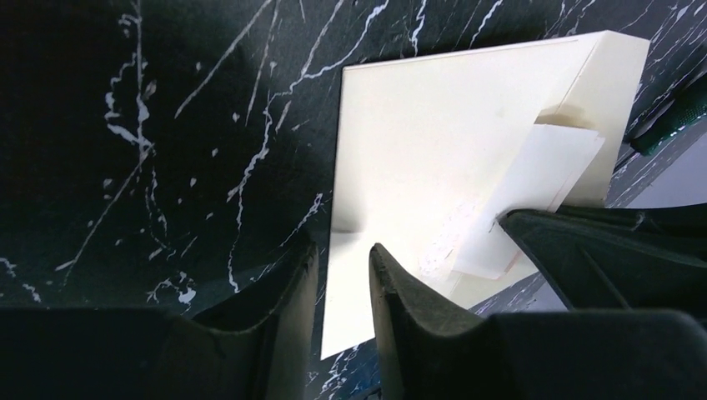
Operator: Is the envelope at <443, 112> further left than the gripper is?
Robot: No
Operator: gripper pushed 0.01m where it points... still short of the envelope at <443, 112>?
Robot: Yes
